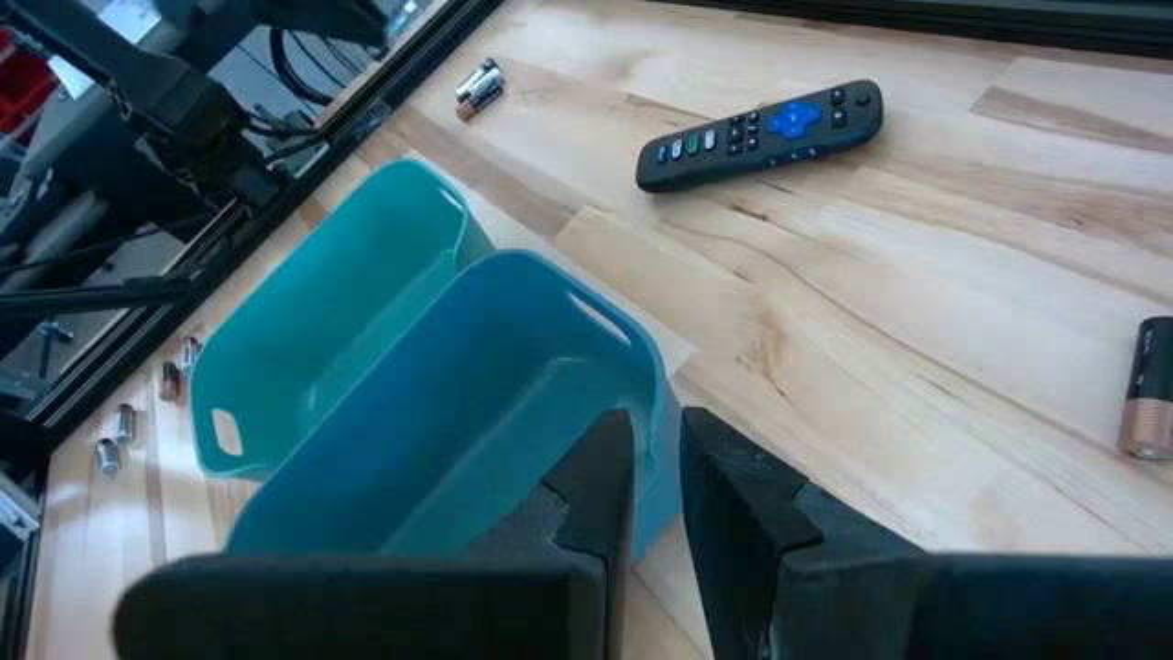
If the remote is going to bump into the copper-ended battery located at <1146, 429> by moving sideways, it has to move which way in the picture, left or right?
right
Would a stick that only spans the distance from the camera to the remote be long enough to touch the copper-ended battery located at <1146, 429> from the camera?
yes
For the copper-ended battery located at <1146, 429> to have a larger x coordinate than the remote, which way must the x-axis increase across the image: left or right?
right
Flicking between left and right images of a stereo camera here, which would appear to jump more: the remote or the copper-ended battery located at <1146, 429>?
the copper-ended battery
